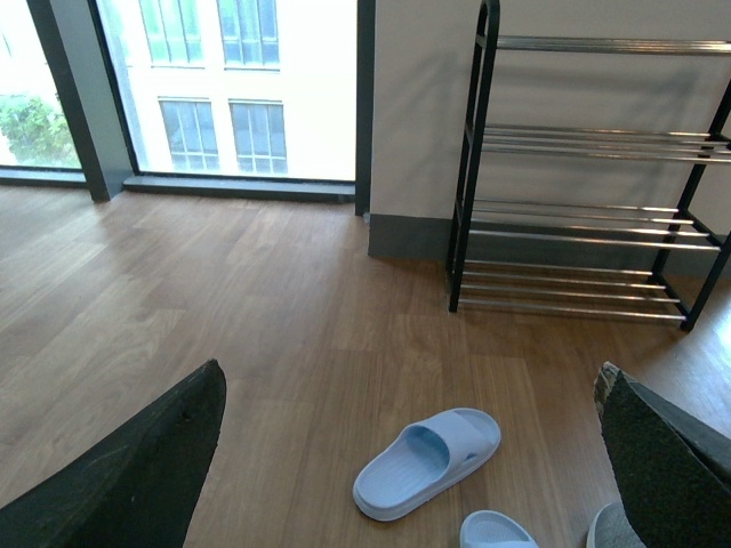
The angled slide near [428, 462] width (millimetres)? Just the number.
97
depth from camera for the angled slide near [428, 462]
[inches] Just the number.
25.0
